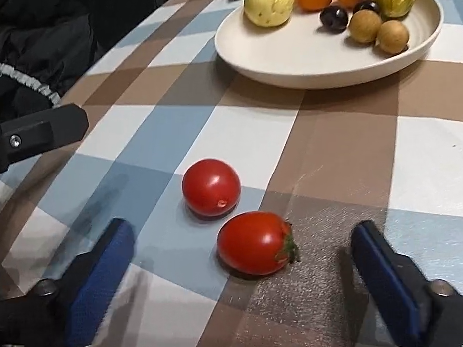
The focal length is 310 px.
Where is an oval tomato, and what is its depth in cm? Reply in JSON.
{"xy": [256, 244], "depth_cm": 11.9}
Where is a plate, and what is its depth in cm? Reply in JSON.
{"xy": [301, 55], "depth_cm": 23.6}
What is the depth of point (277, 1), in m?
0.26
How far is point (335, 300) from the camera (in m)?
0.11
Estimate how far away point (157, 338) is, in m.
0.12
